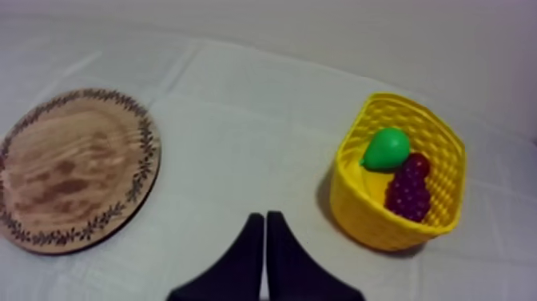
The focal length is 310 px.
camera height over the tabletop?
14.3 inches

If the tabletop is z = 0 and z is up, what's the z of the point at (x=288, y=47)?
0.6 inches

